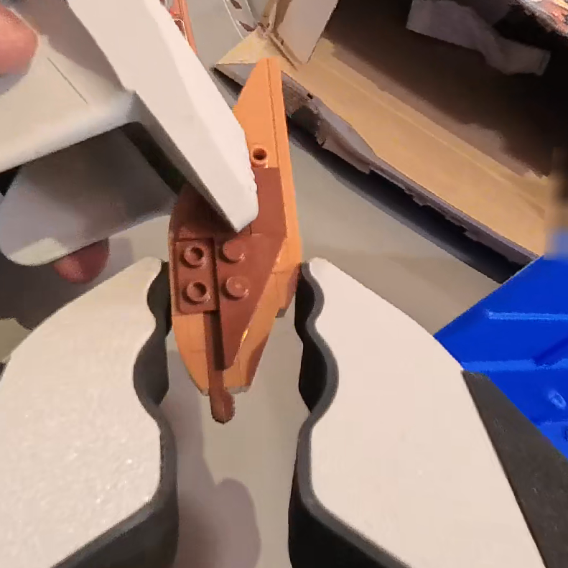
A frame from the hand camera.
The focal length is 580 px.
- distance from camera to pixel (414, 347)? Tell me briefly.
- The range from the camera to pixel (414, 347) is 10.2 centimetres.
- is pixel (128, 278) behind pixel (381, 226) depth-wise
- No
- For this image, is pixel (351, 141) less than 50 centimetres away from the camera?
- Yes
